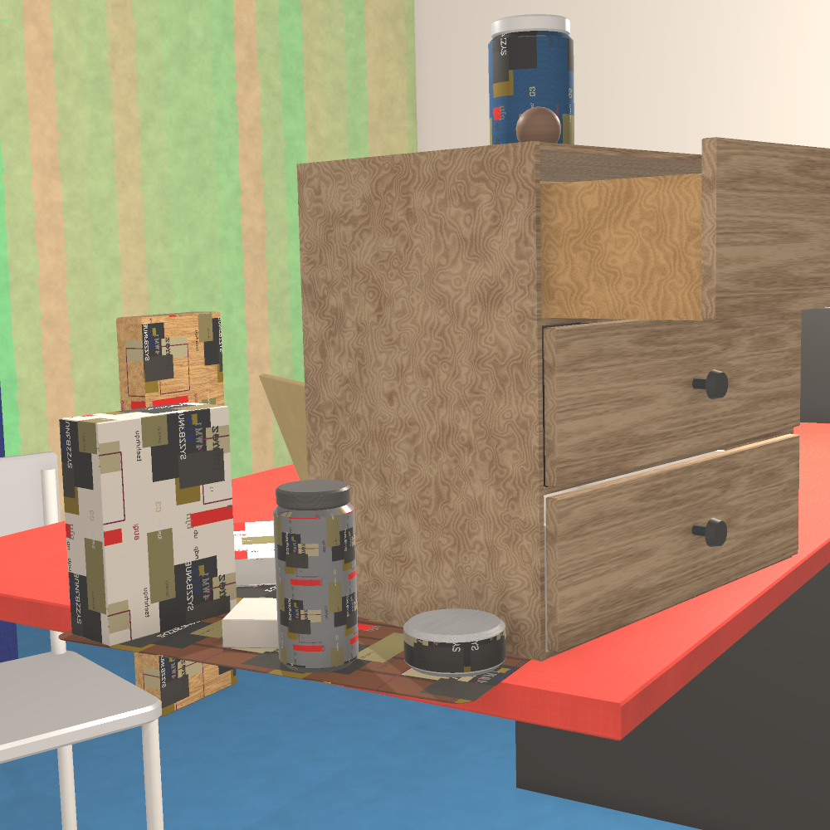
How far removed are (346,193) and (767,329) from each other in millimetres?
456

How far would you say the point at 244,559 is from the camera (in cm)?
132.2

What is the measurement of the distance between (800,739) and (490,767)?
30.81 inches

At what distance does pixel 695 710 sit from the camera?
2634 mm

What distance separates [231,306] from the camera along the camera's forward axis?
5.007 meters

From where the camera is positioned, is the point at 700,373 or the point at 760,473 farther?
the point at 760,473

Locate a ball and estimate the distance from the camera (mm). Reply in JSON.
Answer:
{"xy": [539, 126], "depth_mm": 1104}

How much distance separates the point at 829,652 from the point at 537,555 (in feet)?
5.322

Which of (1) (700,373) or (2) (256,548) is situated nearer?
(1) (700,373)

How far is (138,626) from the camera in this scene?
3.776ft

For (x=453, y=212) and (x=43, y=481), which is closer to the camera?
(x=453, y=212)

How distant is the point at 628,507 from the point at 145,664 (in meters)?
2.511

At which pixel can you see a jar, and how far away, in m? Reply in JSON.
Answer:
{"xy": [530, 73], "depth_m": 1.178}

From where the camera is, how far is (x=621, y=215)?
973mm

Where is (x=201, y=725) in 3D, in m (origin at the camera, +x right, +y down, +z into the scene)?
(-0.559, 0.810, 3.325)

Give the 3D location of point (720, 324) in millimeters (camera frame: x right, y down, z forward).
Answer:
(293, -87, 1220)

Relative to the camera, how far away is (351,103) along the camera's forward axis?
5281 millimetres

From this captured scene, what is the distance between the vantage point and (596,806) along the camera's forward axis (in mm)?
2781

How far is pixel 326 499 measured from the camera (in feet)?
3.369
